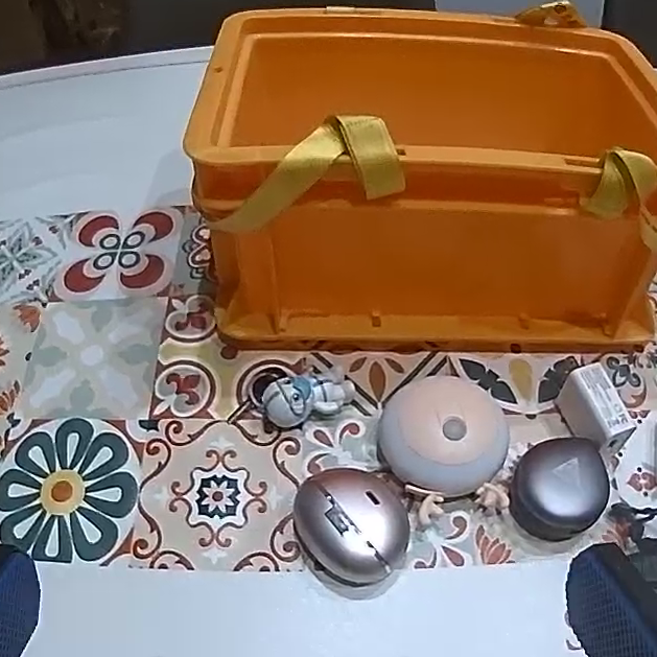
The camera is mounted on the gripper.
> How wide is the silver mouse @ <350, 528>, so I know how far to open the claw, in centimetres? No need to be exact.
6 centimetres
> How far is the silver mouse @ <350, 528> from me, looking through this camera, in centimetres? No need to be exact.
30 centimetres
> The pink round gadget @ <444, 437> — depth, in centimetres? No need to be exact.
33 centimetres
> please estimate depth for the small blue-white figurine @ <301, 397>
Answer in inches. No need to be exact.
14 inches
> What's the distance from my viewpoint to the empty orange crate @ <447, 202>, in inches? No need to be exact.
12 inches
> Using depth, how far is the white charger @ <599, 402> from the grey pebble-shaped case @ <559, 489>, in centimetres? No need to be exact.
6 centimetres
